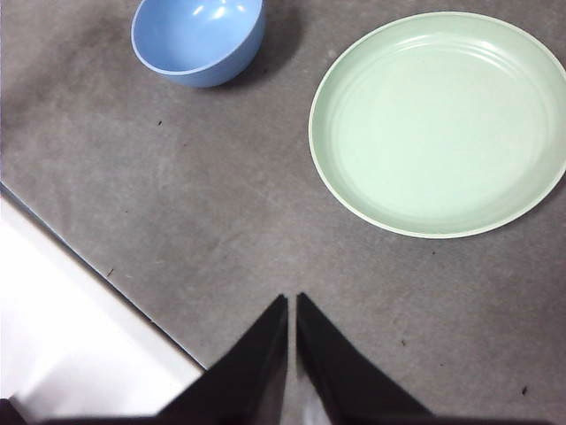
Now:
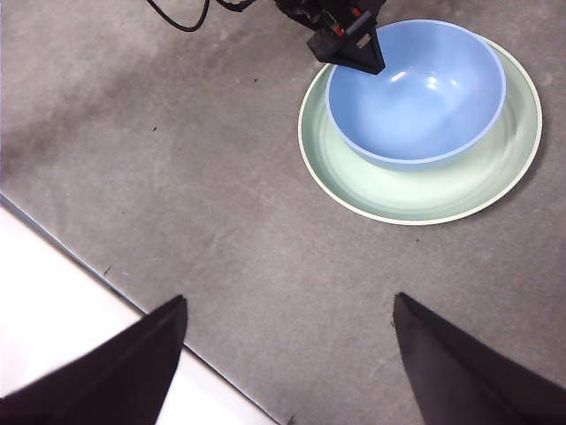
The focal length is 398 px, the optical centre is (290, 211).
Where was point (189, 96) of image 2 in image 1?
[195, 87]
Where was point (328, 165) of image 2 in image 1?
[340, 166]
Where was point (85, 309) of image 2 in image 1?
[89, 311]
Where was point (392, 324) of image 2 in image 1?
[402, 343]
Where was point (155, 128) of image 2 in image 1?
[160, 122]
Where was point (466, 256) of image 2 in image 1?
[486, 272]
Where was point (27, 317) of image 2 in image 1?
[33, 317]
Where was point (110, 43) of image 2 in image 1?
[115, 29]
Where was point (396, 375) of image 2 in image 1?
hidden
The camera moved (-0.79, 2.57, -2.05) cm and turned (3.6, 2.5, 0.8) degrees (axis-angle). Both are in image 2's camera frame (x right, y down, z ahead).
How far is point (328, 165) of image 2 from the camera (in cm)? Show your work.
In image 1: (340, 166)
Lens distortion: small
Corrected for the turn = (340, 166) rotated by (-3.6, -2.5, -0.8) degrees = (322, 191)
Parallax in y = 191 - 165 = 26 px
Pixels from centre = 191 - 211 = -20 px
Depth = (focal length · move down - pixels from centre · move ahead) / parallax = (398 · 2.57 - (-20) · (-2.05)) / 26 = (1022.86 - 41) / 26 = 981.86 / 26 = 37.8 cm
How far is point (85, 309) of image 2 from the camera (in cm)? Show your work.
In image 1: (89, 311)
Lens distortion: small
Corrected for the turn = (89, 311) rotated by (-3.6, -2.5, -0.8) degrees = (64, 344)
Parallax in y = 344 - 309 = 35 px
Pixels from centre = 344 - 211 = 133 px
Depth = (focal length · move down - pixels from centre · move ahead) / parallax = (398 · 2.57 - 133 · (-2.05)) / 35 = (1022.86 - (-272.65)) / 35 = 1295.51 / 35 = 37.0 cm
